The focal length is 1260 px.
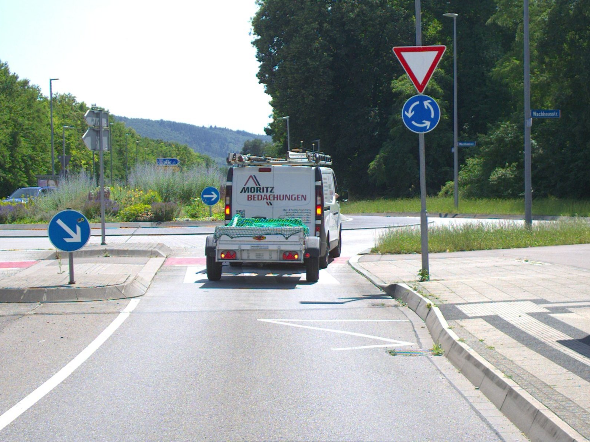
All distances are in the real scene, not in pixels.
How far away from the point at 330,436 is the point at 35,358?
4.41 metres

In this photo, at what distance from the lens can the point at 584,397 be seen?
855cm

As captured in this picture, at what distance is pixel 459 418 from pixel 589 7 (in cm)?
5509

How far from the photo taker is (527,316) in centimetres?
1364

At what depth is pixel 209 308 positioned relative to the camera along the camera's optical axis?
16.6 meters

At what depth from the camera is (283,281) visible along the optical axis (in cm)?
2067

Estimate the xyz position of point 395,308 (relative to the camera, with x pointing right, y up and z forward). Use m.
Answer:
(1.33, -1.15, 16.74)

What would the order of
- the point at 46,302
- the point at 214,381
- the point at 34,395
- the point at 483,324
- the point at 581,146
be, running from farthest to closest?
the point at 581,146 > the point at 46,302 > the point at 483,324 > the point at 214,381 > the point at 34,395

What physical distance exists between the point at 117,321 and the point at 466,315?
4093mm

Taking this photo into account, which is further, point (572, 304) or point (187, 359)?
point (572, 304)

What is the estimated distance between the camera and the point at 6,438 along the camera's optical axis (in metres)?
7.92

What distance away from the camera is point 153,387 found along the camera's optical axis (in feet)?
33.2

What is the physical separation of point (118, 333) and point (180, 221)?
2475 cm

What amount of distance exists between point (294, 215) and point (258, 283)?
268cm

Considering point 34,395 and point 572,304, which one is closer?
point 34,395

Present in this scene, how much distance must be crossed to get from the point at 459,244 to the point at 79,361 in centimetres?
1731

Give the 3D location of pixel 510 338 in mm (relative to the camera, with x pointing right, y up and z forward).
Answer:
(2080, -1124, 12168)

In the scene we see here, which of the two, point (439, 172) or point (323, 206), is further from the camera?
point (439, 172)

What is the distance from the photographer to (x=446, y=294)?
53.9 feet

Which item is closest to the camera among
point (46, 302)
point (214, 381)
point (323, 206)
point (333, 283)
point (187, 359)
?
point (214, 381)

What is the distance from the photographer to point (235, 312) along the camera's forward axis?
633 inches

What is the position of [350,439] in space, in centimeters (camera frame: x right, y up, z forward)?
(35, -138, 801)

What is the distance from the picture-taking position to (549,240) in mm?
29520
